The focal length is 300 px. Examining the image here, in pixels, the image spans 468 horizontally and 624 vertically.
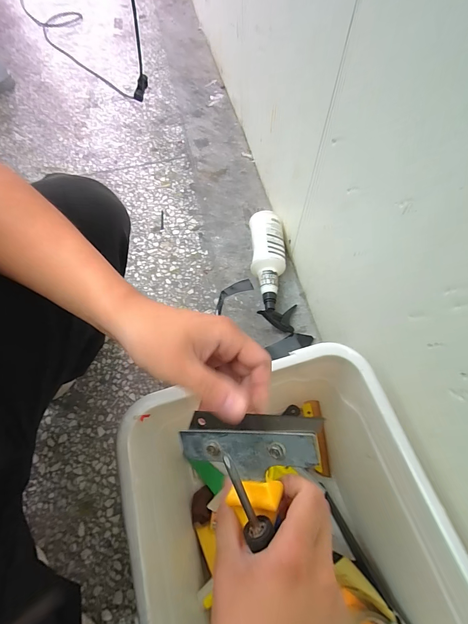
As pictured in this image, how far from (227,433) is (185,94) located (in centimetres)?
135.0

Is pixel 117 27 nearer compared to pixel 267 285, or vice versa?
pixel 267 285

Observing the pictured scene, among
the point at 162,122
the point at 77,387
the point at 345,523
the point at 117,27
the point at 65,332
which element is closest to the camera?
the point at 65,332

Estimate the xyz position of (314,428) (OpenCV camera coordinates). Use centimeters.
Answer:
(5.1, 7.4, 19.2)

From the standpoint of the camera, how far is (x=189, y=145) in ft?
3.37

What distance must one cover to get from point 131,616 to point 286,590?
0.50 m

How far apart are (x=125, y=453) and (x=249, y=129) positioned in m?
0.93

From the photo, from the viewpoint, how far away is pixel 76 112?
1155 mm

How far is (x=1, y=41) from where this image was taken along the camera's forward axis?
4.763ft

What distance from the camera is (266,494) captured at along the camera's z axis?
8.23 inches

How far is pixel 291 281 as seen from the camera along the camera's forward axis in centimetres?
76.4

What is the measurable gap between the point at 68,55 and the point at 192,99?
2.432 feet

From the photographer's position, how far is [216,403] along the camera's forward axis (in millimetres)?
197

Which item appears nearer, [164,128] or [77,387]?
[77,387]

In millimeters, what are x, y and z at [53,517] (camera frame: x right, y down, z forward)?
(-326, 370, 549)

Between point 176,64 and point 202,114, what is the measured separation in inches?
15.86

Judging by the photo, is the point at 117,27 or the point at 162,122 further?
the point at 117,27

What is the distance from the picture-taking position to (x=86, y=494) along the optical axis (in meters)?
0.56

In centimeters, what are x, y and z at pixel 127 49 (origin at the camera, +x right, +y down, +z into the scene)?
(-48.3, -119.8, 138.5)

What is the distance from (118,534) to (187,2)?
2.22 meters

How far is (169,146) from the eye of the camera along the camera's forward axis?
103.2 cm

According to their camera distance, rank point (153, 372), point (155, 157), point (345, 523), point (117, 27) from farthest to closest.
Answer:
point (117, 27) → point (155, 157) → point (345, 523) → point (153, 372)

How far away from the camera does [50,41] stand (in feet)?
4.90
